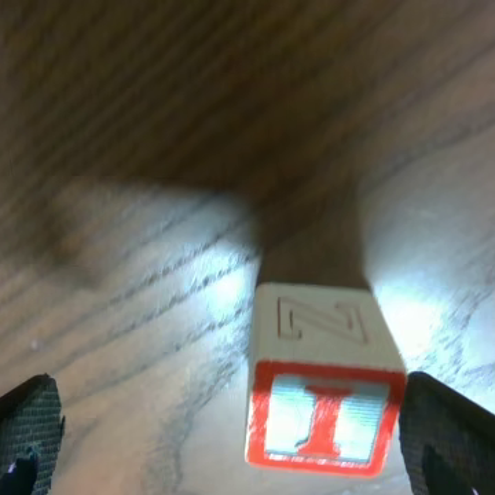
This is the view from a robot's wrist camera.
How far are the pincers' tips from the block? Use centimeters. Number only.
2.5
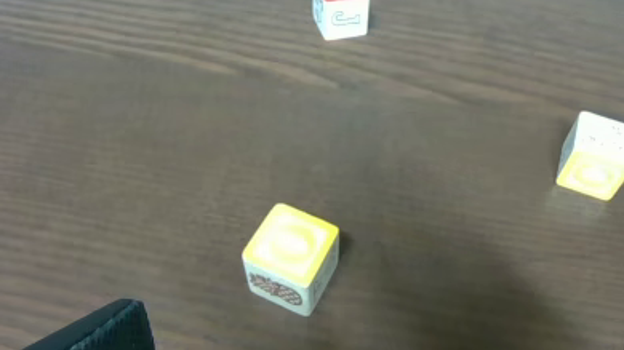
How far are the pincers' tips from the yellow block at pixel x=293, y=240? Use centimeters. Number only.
11.9
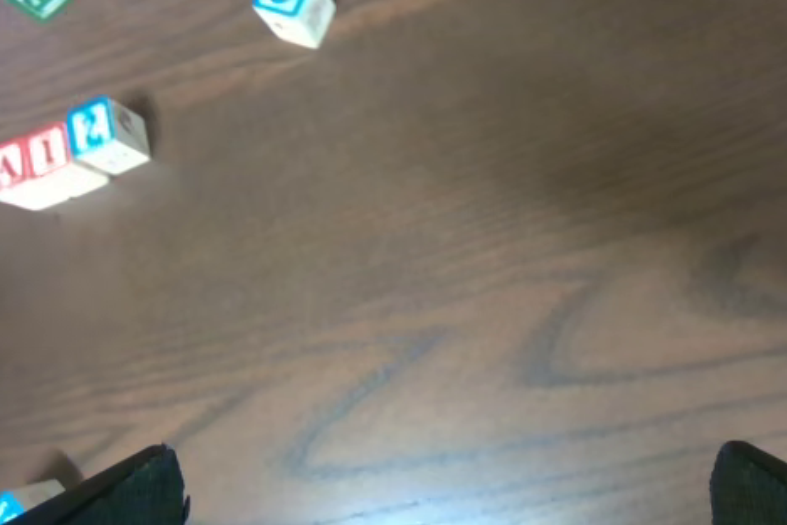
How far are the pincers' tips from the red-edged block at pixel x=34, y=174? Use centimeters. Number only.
33.8
